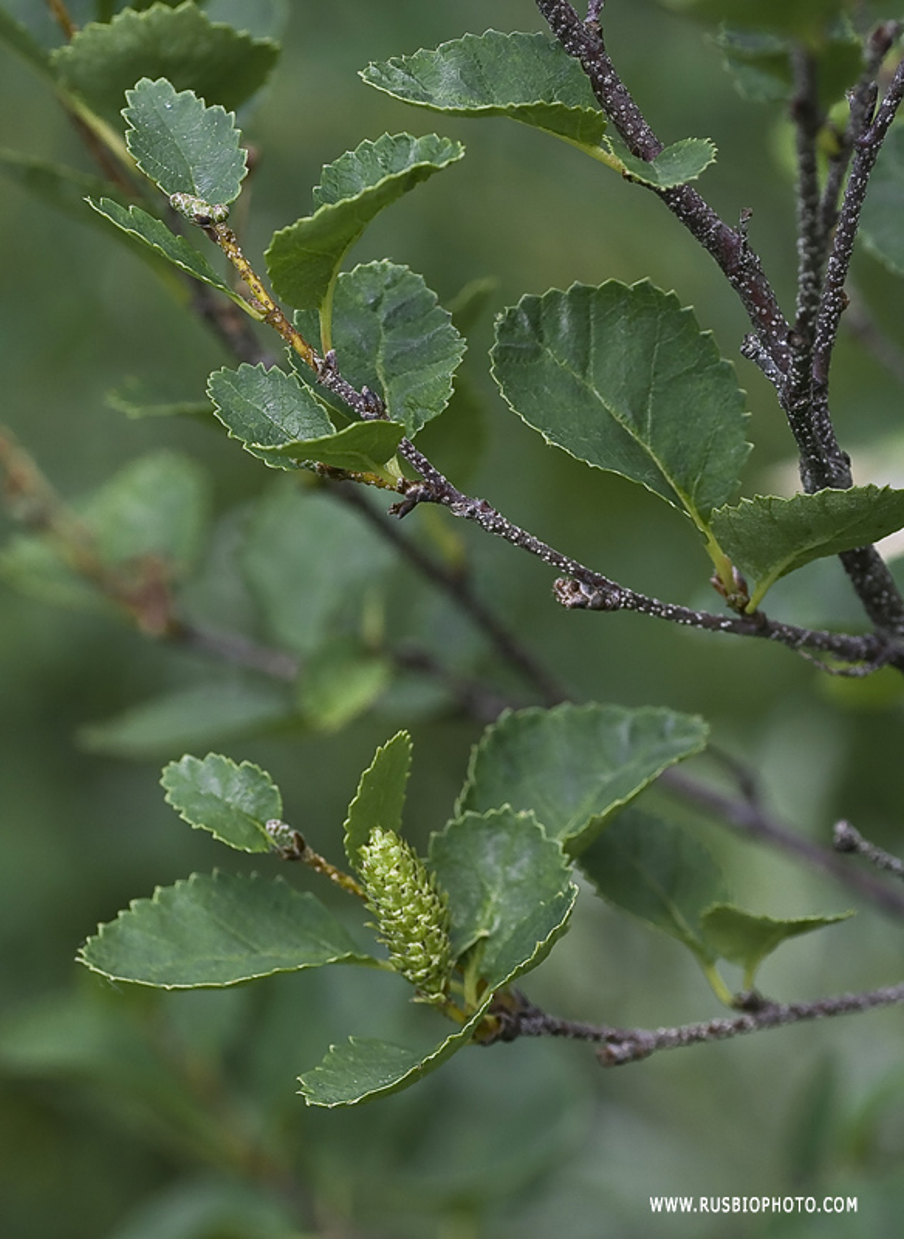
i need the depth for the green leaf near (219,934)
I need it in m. 0.157 m
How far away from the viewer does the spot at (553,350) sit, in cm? 15.3 cm
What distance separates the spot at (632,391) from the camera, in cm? 15.5 cm
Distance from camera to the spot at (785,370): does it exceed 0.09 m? Yes
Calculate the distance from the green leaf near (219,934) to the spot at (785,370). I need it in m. 0.061 m
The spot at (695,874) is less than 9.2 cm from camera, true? No
